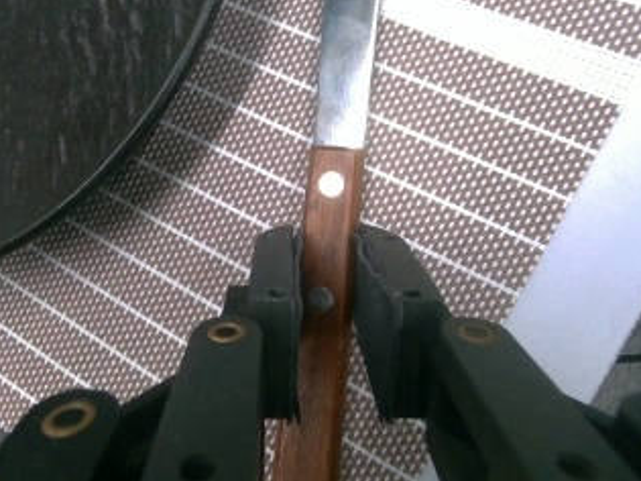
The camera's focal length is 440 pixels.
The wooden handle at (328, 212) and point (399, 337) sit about 3.4 centimeters from each other.
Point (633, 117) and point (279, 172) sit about 8.6 centimeters from each other.
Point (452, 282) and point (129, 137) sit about 8.6 centimeters from each other.
